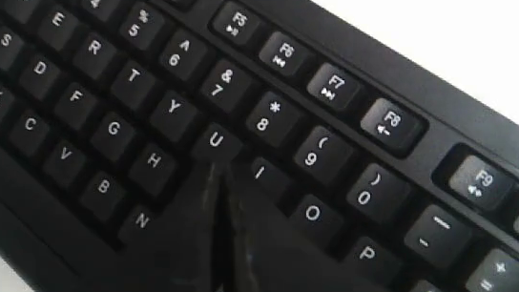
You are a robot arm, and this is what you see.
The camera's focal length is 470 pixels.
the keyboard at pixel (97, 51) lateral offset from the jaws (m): 0.04 left
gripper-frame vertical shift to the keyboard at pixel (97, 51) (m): 0.03 up
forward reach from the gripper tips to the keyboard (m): 0.07
